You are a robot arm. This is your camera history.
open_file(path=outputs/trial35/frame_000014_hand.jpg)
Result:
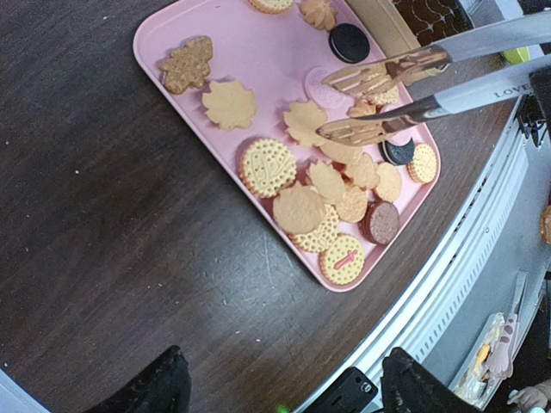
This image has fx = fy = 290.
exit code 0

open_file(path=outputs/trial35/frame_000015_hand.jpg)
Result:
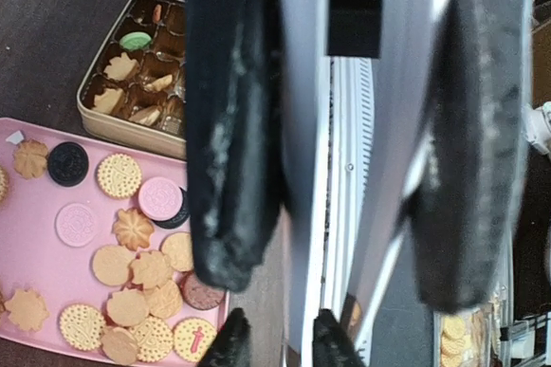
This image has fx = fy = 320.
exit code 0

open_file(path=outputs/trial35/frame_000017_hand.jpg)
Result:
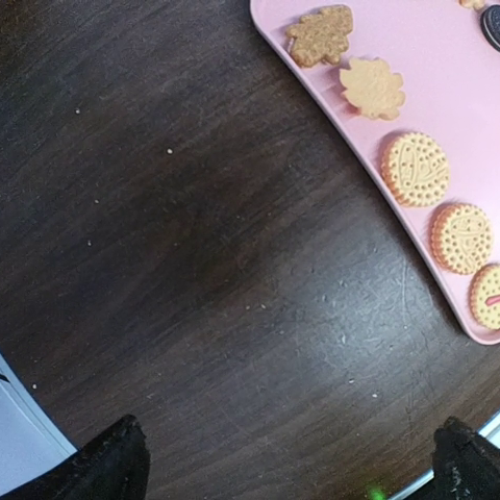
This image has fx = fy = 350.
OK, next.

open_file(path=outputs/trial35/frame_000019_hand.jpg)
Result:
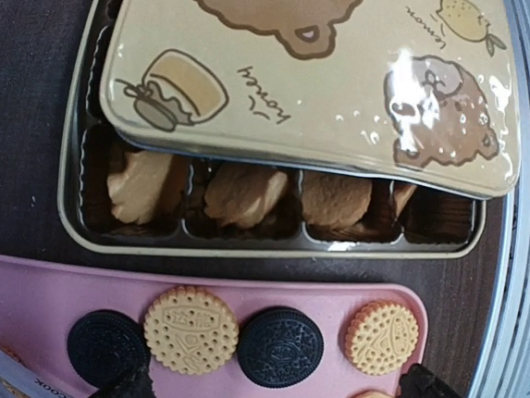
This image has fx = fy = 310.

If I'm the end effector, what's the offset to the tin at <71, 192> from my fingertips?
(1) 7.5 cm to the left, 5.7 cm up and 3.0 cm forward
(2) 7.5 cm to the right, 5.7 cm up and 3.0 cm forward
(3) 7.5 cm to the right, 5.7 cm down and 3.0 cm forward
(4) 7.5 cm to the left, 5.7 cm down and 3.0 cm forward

(1) 7.5 cm to the left, 5.7 cm up and 3.0 cm forward

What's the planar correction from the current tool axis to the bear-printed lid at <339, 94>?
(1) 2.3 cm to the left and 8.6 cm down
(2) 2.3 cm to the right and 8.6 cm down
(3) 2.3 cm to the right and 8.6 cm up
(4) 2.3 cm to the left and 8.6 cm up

(3) 2.3 cm to the right and 8.6 cm up

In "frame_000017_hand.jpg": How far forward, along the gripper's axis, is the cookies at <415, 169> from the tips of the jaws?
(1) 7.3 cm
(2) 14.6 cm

(2) 14.6 cm

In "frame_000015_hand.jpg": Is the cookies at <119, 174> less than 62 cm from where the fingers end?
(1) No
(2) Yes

(2) Yes

